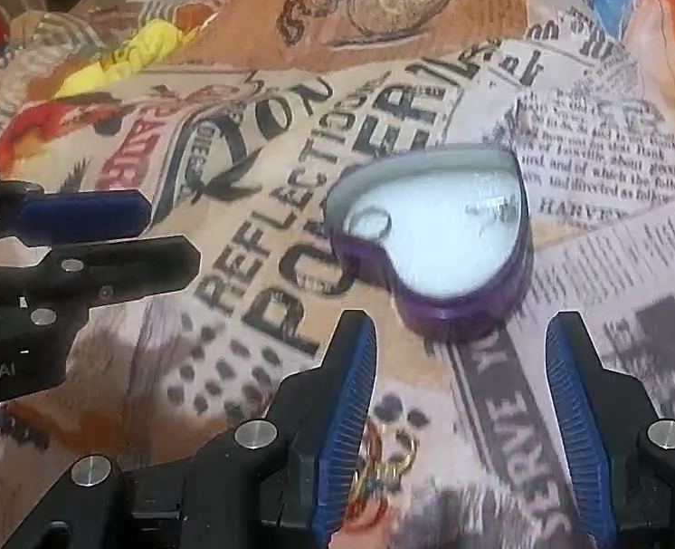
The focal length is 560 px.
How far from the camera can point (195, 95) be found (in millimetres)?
484

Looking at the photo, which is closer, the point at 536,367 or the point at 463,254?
the point at 536,367

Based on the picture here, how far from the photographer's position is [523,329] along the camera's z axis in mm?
235

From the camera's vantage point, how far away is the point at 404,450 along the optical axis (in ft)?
0.698

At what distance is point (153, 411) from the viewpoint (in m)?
0.235

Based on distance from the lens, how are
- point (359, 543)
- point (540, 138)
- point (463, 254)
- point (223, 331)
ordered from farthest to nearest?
1. point (540, 138)
2. point (223, 331)
3. point (463, 254)
4. point (359, 543)

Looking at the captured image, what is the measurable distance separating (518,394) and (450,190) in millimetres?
109

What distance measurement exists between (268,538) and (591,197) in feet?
0.844

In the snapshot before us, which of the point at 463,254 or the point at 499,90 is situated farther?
the point at 499,90

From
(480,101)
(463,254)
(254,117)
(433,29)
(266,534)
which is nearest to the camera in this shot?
(266,534)

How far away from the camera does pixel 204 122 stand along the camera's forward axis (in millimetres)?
383

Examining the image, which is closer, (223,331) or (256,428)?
(256,428)

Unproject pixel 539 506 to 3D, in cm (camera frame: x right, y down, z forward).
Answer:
(6.9, 8.8, 18.4)

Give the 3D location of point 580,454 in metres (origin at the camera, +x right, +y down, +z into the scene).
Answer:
(0.039, 0.032, 0.085)

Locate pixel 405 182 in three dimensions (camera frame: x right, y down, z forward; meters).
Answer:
(0.035, -0.047, 0.282)

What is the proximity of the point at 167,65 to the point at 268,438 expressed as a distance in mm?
600

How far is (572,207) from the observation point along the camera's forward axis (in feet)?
0.892

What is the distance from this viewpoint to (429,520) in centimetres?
19.1

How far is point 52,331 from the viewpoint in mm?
131

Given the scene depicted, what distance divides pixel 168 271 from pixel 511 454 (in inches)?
5.51

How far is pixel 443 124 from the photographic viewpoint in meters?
0.321

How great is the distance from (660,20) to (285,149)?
16.79 inches

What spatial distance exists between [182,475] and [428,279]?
16.6cm
